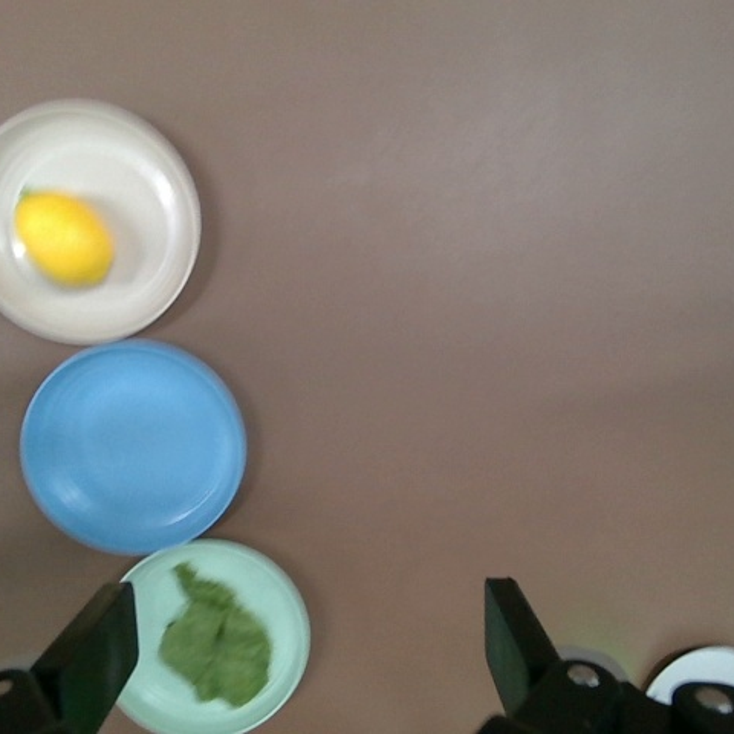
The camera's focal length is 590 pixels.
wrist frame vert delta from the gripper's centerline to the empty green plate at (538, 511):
not in this picture
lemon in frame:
yes
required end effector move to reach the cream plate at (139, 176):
16.7 centimeters left; 18.4 centimeters up; 36.8 centimeters forward
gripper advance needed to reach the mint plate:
38.8 centimeters
